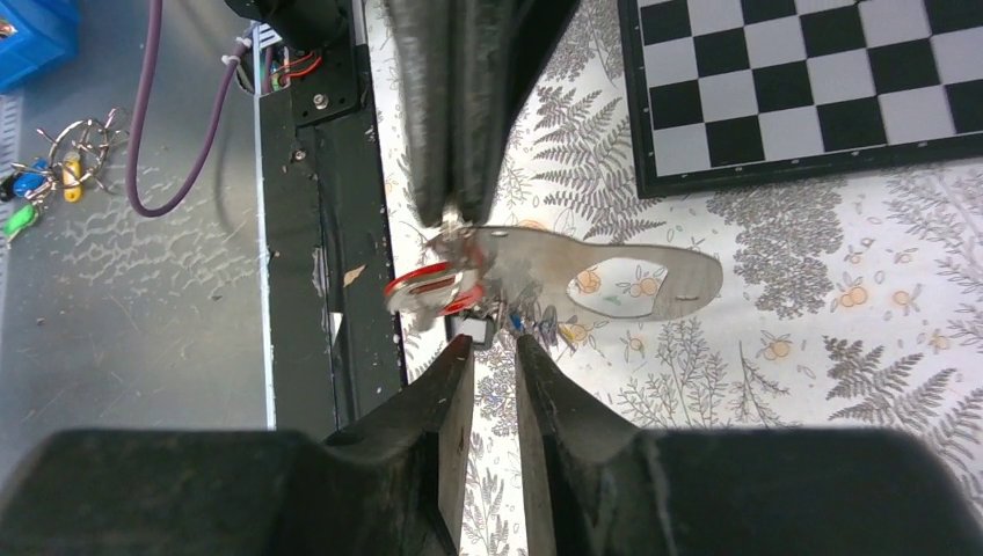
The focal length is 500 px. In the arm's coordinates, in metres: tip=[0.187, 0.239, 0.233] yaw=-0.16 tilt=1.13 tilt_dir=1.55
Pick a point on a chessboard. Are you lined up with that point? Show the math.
Chessboard: pixel (789, 89)
Where the gripper would land, going straight down: (584, 379)
Error right in the picture ≈ 0.153 m
Error up in the picture ≈ 0.194 m
Picture right, in the arm's axes = (cos(yaw), sin(yaw)) = (cos(-0.16), sin(-0.16)) = (0.987, -0.159)
Picture up, in the arm's axes = (-sin(yaw), cos(yaw)) = (0.159, 0.987)
Move = error right * picture right + error up * picture up = 0.153 * (0.987, -0.159) + 0.194 * (0.159, 0.987) = (0.182, 0.167) m
New position = tip + move = (0.187, 0.239) + (0.182, 0.167) = (0.369, 0.406) m
Length of the move = sqrt(0.182^2 + 0.167^2) = 0.247 m
Lined up (within 0.02 m)? 0.247 >= 0.02, so no
